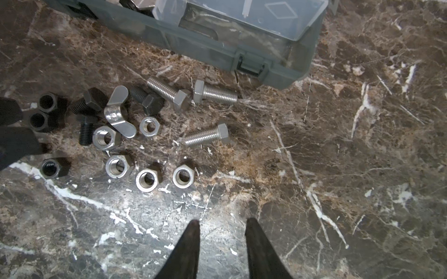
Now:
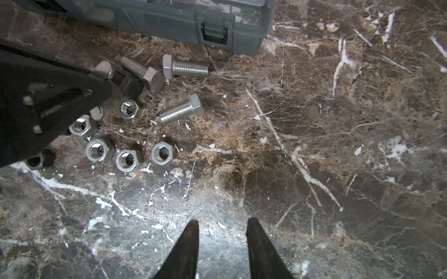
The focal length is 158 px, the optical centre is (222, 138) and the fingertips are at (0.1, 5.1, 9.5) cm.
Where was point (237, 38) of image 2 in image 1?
[272, 75]
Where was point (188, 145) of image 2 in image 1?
[208, 170]
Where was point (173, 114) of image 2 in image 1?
[198, 139]
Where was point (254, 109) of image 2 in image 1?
[276, 142]
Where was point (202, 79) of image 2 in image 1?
[229, 105]
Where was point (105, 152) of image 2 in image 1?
[125, 169]
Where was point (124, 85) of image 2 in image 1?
[146, 103]
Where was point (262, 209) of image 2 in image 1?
[274, 240]
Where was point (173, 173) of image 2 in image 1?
[191, 196]
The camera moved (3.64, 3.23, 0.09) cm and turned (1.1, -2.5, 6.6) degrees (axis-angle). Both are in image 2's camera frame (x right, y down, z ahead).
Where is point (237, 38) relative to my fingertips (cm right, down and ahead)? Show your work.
In image 1: (272, 75)
Lens distortion: small
With the camera's turn undone = (272, 75) rotated by (-1.1, 2.5, -6.6) degrees = (272, 72)
Shift in x = 272 - 237 = 35 px
Pixels from centre = 272 - 222 = 50 px
Depth = (focal length * move right - pixels from centre * move ahead) / shift = (158 * 3.64 - 50 * 0.09) / 35 = (575.12 - 4.5) / 35 = 570.62 / 35 = 16.3 cm
Right of the camera ~ 1.6 cm
Down from the camera ~ -9.7 cm
Offset = (right, down, depth) - fingertips = (1.6, -9.7, 16.3) - (0.1, 5.1, 9.5) = (1.5, -14.8, 6.8) cm
Would the fingertips close on that exact spot? no
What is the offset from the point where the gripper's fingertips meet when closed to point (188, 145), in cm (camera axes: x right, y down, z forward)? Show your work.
In image 1: (208, 170)
Lens distortion: small
With the camera's turn undone = (208, 170) rotated by (-1.1, 2.5, -6.6) degrees = (219, 174)
Shift in x = 219 - 188 = 31 px
Pixels from centre = 219 - 222 = -3 px
Depth = (focal length * move right - pixels from centre * move ahead) / shift = (158 * 3.64 - (-3) * 0.09) / 31 = (575.12 - (-0.27)) / 31 = 575.39 / 31 = 18.6 cm
Right of the camera = (x - centre x) * depth / focal length = (188 - 222) * 18.6 / 158 = -4.0 cm
Down from the camera = (y - centre y) * depth / focal length = (145 - 138) * 18.6 / 158 = 0.8 cm
Offset = (right, down, depth) - fingertips = (-4.0, 0.8, 18.6) - (0.1, 5.1, 9.5) = (-4.1, -4.3, 9.1) cm
Would the fingertips close on that exact spot? no
